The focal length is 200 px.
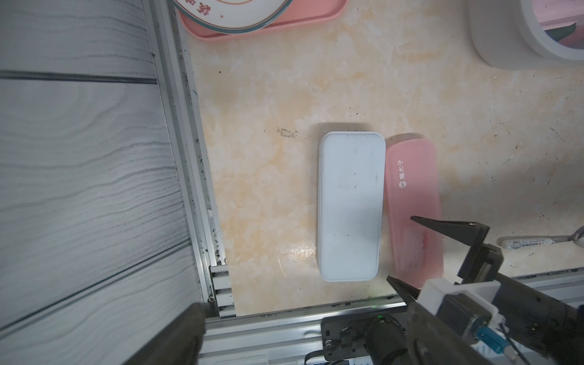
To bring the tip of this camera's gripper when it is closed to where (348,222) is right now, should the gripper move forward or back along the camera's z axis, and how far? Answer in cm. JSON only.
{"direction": "forward", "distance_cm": 19.5}

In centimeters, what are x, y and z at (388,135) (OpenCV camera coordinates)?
(13.4, -7.7, 30.1)

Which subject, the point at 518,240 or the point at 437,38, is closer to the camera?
the point at 437,38

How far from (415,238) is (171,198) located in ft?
1.26

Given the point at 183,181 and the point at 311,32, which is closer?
the point at 311,32

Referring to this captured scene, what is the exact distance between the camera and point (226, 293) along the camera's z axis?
345 millimetres

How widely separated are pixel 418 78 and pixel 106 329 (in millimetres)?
485

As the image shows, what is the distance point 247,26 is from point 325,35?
10.3 centimetres

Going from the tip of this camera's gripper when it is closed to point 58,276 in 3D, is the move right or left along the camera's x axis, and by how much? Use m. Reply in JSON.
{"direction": "left", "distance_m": 0.225}

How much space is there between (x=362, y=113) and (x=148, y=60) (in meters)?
0.32

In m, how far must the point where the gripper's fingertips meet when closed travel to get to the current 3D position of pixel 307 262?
0.24

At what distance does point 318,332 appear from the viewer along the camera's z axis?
34.2 cm

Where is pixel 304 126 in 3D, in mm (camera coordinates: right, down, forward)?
(10, -89, 296)

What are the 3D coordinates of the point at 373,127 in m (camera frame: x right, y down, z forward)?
(0.110, -0.088, 0.298)

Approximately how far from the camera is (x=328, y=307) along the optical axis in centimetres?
34.0

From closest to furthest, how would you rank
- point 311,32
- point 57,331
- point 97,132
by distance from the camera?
point 57,331, point 97,132, point 311,32

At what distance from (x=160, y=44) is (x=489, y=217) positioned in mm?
564

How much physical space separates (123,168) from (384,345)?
423 mm

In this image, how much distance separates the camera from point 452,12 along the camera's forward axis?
278mm

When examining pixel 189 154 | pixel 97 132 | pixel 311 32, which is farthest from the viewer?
pixel 189 154

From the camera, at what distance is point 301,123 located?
0.29 m

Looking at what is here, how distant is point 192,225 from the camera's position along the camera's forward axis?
1.104ft

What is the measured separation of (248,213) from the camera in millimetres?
313

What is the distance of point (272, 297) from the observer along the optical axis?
33.4cm

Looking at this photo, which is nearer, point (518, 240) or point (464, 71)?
point (464, 71)

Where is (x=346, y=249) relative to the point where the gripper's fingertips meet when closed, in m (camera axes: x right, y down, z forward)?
(0.070, 0.028, 0.201)

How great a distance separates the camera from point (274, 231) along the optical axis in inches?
12.52
